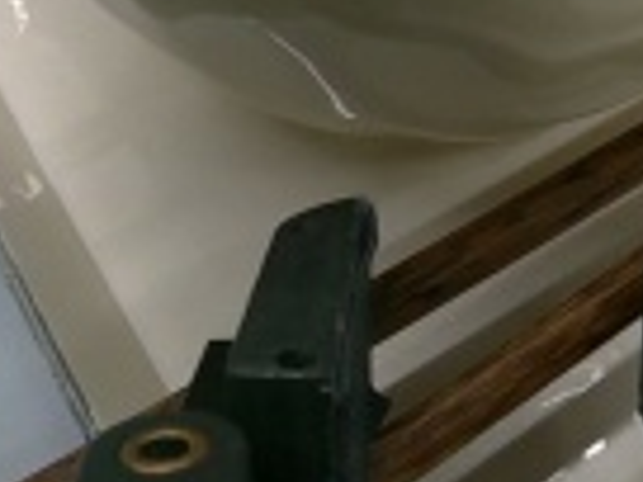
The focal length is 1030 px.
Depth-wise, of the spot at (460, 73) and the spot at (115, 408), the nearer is the spot at (460, 73).
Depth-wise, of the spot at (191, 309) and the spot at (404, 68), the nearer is the spot at (404, 68).
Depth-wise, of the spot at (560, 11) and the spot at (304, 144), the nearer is the spot at (560, 11).
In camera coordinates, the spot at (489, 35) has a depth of 94 mm.
